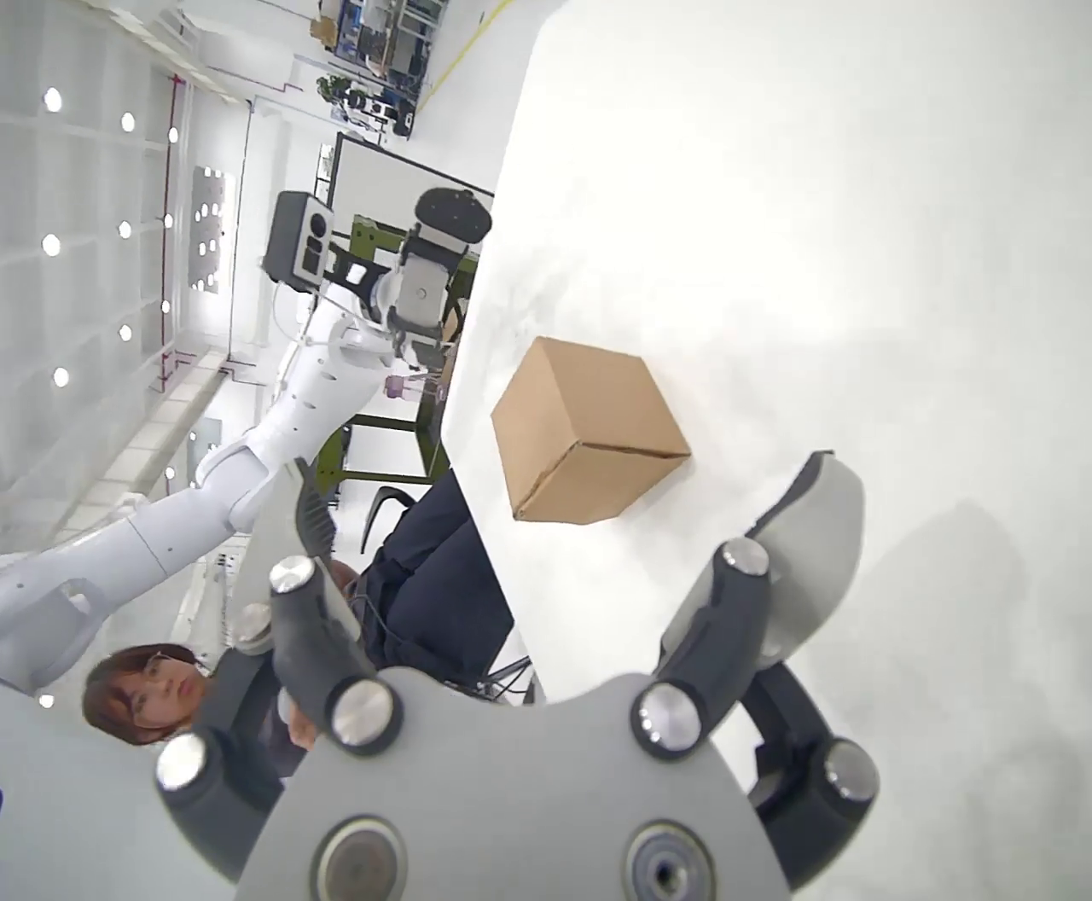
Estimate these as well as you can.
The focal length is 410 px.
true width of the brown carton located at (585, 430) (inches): 4.3
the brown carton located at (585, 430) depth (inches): 8.2
